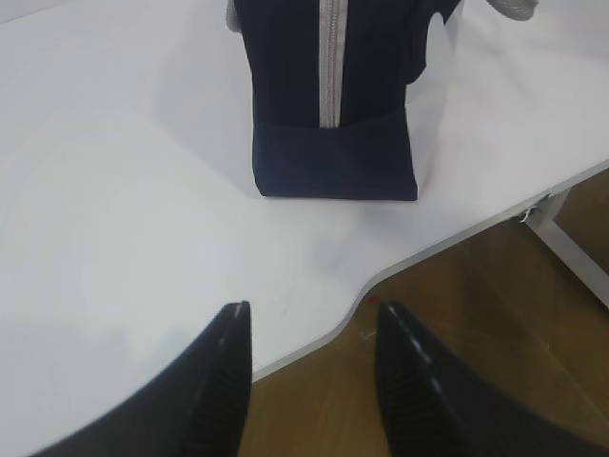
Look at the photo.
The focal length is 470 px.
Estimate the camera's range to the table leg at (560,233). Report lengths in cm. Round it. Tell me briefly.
The table leg at (560,233) sits 120cm from the camera.
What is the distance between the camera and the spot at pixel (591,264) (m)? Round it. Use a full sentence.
The estimated depth of the spot at pixel (591,264) from the camera is 1.14m.
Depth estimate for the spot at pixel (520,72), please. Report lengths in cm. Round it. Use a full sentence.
The range from the camera to the spot at pixel (520,72) is 44cm.
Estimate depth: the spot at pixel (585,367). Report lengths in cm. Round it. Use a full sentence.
From where the picture was taken, the spot at pixel (585,367) is about 102cm away.
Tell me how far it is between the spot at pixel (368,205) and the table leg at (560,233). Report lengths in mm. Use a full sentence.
Measured in 3D, the distance from the spot at pixel (368,205) to the table leg at (560,233) is 1035mm.
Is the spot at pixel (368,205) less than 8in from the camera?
nope
